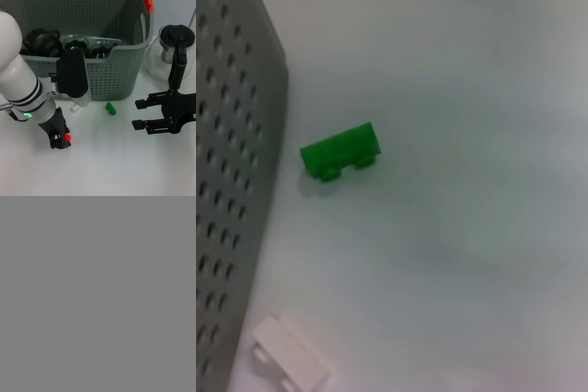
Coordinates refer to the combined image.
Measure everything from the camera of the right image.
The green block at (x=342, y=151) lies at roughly 20 centimeters from the camera.
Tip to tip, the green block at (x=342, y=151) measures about 3 centimeters.
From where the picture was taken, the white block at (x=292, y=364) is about 19 centimeters away.
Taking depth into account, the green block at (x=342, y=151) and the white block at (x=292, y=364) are 8 centimeters apart.
